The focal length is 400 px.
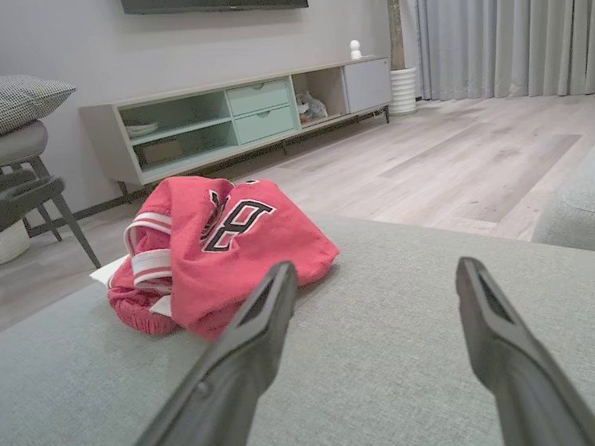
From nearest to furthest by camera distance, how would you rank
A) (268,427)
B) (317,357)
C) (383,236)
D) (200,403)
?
(200,403)
(268,427)
(317,357)
(383,236)

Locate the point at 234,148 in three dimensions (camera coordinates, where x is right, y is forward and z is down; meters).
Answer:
(-0.323, 2.218, -0.394)

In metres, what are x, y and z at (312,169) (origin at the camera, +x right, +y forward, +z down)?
(0.086, 2.210, -0.294)

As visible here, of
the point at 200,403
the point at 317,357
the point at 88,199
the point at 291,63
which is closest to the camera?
the point at 200,403

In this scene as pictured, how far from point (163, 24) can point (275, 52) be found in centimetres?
71.1

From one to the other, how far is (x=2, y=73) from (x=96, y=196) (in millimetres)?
607

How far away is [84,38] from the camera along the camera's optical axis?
1972 millimetres

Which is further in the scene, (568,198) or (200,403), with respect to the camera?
(568,198)

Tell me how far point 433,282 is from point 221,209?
0.194 m

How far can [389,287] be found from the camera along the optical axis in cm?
32.9

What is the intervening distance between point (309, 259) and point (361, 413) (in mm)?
163

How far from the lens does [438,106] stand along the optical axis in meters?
3.357

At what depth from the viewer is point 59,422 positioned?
11.47 inches

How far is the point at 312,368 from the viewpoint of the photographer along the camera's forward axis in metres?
0.261

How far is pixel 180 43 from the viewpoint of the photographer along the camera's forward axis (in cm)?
225.9

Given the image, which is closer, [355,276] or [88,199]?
[355,276]

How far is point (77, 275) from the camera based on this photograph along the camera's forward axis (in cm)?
148.8

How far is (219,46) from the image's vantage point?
7.901ft

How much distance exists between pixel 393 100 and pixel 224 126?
157.4 centimetres

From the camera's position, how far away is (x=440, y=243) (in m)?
0.390

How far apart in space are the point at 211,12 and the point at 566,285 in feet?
8.181

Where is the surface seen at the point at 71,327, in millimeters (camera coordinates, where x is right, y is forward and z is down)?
(-208, 406, 98)

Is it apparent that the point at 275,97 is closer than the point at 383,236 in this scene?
No
